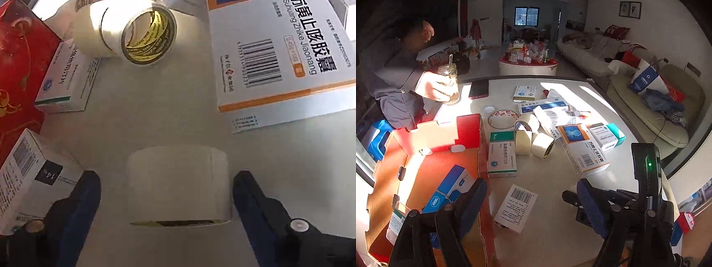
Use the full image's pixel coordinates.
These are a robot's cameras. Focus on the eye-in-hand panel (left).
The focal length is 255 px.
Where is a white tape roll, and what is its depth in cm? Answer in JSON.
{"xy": [178, 186], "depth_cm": 9.2}
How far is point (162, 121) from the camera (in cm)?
16.1
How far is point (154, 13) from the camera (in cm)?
17.5
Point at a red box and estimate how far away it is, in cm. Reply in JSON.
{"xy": [3, 79], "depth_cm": 17.6}
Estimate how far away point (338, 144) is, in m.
0.107
